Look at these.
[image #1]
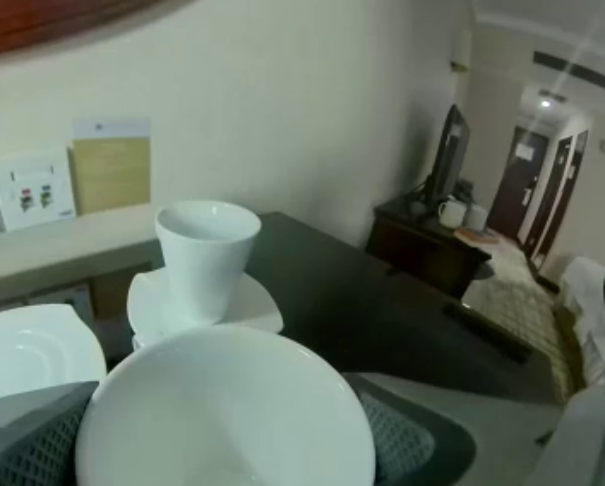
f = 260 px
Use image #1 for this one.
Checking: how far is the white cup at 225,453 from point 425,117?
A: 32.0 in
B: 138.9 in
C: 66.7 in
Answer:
C
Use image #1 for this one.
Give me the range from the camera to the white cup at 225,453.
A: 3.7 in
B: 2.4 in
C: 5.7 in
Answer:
A
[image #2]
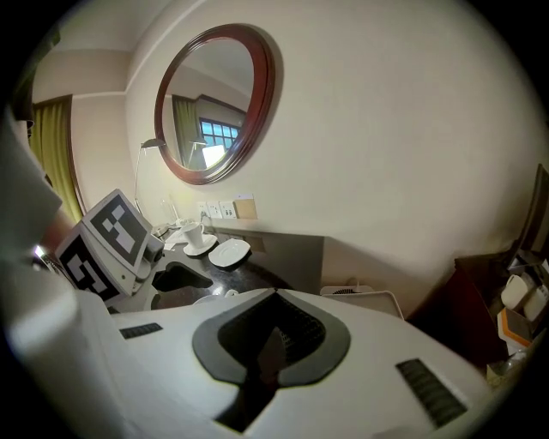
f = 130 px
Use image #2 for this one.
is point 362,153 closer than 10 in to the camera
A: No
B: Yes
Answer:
A
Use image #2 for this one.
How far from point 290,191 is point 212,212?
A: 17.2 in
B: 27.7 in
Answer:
A
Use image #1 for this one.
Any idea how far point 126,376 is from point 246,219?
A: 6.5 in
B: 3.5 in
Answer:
A
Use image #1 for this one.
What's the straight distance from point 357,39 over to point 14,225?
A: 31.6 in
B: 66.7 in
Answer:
A
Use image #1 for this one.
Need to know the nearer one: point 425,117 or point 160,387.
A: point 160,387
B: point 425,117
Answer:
A
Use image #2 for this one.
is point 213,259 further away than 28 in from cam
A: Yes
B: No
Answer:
B
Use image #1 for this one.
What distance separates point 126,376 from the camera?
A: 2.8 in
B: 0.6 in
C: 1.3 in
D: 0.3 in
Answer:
A
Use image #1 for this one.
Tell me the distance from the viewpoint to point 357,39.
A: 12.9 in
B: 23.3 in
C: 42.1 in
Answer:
B
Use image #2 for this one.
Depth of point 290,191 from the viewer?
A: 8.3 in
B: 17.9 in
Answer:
B
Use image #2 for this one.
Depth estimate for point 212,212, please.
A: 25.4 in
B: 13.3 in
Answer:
A
